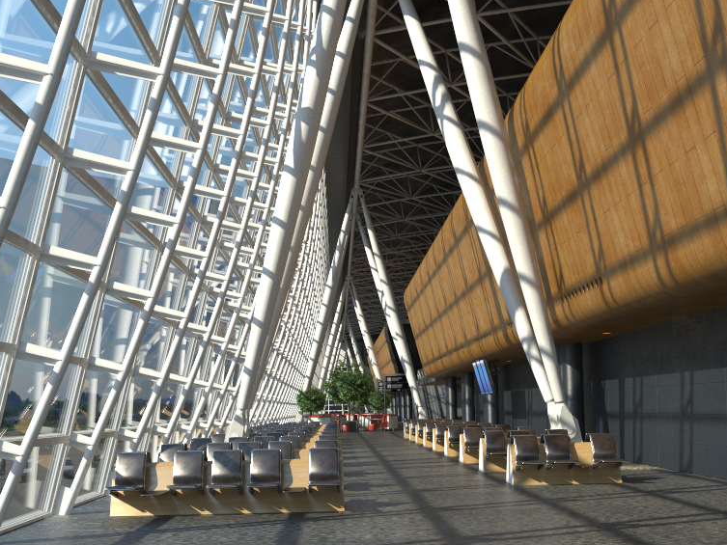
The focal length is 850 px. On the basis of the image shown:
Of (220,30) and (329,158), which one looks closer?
(220,30)

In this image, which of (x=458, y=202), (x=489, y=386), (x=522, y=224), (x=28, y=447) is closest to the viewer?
(x=28, y=447)

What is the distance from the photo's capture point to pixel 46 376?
10568 mm

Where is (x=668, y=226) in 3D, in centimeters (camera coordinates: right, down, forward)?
(441, -64, 1274)

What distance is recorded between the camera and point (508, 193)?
1909 cm

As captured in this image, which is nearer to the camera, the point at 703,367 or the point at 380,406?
the point at 703,367

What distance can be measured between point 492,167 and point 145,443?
9.50m

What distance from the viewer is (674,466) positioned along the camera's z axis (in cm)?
1727

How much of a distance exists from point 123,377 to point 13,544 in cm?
332

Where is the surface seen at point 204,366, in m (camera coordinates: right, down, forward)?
(-4.22, 2.47, 22.27)

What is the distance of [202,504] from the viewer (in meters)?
11.4

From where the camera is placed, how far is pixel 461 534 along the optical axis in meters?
9.10

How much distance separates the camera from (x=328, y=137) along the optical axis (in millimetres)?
22842

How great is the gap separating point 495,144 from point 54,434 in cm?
1158

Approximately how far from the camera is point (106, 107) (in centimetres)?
1096

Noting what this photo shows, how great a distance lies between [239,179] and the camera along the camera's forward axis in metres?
21.8

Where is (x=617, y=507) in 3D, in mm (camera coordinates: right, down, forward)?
(3406, 3148, 11262)

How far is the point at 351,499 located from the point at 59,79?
8.17m

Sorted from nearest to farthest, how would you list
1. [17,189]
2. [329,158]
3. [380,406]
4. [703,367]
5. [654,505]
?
[17,189], [654,505], [703,367], [329,158], [380,406]

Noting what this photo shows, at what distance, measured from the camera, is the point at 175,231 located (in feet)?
40.0

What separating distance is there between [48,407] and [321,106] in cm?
1133

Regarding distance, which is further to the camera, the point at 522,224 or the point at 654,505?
the point at 522,224

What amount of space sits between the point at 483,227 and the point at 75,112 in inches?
540
